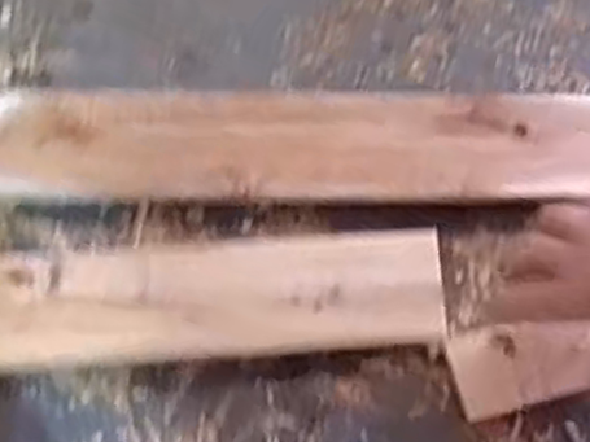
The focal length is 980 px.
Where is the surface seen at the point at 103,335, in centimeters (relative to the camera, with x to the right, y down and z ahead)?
(-11.5, 6.9, 59.6)

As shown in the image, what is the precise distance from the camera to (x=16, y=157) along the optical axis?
0.629 m

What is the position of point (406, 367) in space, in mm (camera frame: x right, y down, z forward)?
(68, 89, 591)

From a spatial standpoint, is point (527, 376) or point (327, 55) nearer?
point (527, 376)

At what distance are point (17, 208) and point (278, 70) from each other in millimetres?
194

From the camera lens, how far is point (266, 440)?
0.587 meters

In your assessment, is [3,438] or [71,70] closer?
[3,438]

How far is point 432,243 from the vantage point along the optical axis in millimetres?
605

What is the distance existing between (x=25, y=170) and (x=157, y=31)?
0.139m

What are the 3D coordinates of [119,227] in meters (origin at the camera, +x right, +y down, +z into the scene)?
(-0.111, 0.004, 0.628)

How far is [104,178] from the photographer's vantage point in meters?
0.624

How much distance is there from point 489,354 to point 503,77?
7.60 inches

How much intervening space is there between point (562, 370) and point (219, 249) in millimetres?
219

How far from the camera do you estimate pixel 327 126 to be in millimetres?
630

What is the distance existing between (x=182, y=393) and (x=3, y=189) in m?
0.173

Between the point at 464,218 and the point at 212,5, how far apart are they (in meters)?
0.234

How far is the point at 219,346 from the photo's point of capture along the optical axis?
0.594 m

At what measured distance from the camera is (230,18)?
69.2 cm

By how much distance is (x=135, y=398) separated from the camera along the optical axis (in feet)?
1.955

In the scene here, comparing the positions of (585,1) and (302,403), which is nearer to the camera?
(302,403)

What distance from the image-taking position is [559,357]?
22.35 inches
